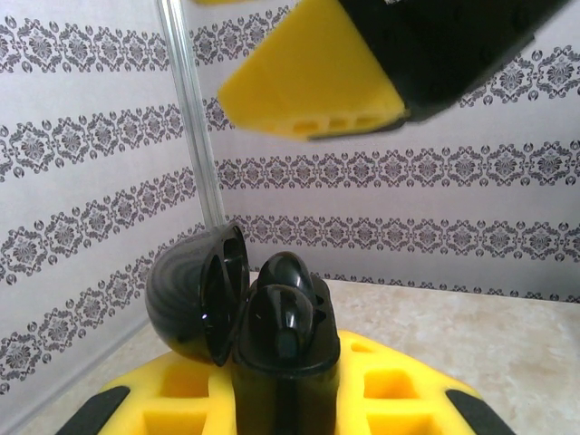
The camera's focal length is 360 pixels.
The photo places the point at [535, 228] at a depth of 58.8 cm.
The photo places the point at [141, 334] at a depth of 61.9 cm.
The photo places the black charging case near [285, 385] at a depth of 5.7 cm.
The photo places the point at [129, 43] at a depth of 64.1 cm.
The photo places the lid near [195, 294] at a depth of 5.9 cm.
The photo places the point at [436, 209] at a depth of 64.5 cm.
